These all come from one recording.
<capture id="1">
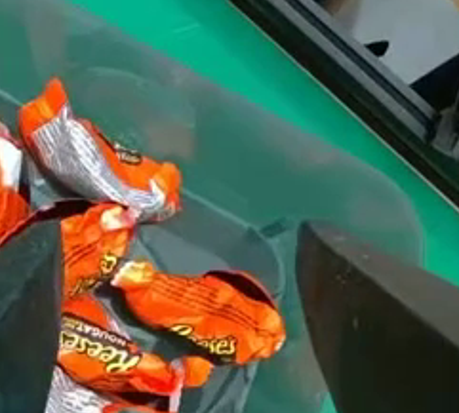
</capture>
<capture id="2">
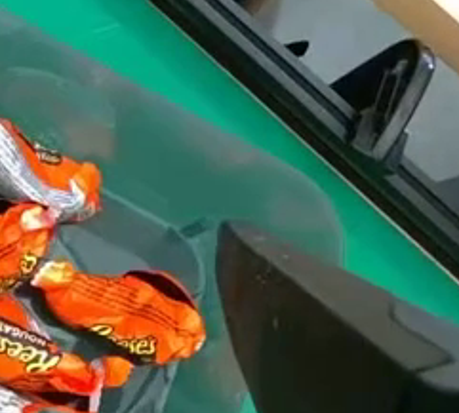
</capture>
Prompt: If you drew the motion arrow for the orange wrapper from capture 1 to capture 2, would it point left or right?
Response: left

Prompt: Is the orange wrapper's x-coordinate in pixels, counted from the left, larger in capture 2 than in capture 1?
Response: no

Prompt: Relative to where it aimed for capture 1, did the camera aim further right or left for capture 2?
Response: right

